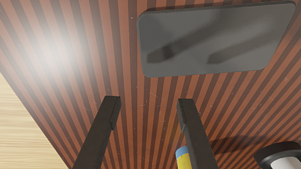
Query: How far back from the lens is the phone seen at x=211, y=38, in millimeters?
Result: 130 mm, roughly.
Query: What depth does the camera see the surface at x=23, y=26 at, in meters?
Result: It's 0.129 m away.
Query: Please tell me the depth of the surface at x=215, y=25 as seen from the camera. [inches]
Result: Around 4.9 in.
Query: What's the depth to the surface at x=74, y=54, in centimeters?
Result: It's about 14.7 cm away.
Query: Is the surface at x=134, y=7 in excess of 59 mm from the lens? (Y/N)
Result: Y
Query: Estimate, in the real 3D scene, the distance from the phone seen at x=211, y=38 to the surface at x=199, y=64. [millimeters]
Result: I'd say 30 mm.
